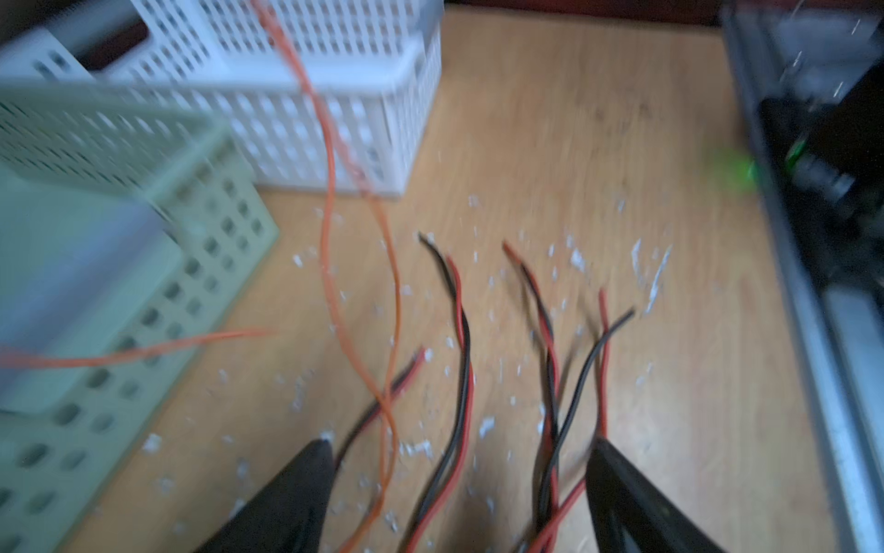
Query: Which direction along each gripper axis, and how far, to get the fingertips on the outer green basket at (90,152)?
Result: 25.6 cm to the left / 6.6 cm up / 17.6 cm forward
